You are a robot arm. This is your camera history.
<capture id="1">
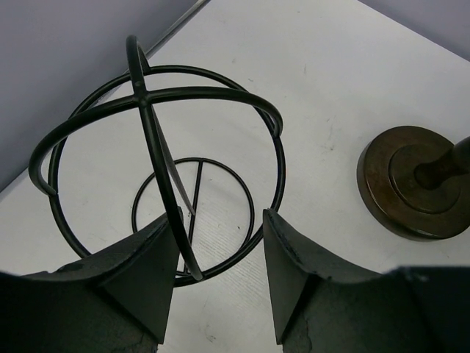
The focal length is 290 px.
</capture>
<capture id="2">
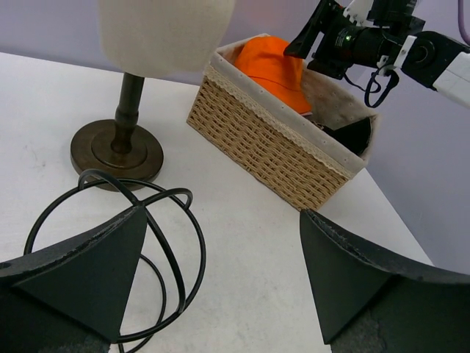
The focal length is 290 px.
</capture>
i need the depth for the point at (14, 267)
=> Approximately 2.9 in.
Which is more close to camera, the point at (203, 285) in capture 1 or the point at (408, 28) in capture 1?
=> That's the point at (203, 285) in capture 1.
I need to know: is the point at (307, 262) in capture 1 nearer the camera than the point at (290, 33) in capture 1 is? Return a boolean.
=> True
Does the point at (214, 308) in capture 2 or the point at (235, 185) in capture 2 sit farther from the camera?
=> I think the point at (235, 185) in capture 2.
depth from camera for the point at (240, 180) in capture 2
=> 24.1 in.
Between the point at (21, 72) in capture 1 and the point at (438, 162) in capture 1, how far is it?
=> 18.6 in
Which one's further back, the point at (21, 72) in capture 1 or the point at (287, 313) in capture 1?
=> The point at (21, 72) in capture 1, I'd say.
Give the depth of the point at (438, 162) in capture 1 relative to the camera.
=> 12.8 in, roughly.
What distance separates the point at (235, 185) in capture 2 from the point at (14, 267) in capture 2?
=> Close to 20.7 in.
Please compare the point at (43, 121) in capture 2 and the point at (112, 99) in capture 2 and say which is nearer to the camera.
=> The point at (43, 121) in capture 2 is nearer.
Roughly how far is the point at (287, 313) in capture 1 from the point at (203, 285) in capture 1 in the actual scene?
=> My estimate is 9.9 in.
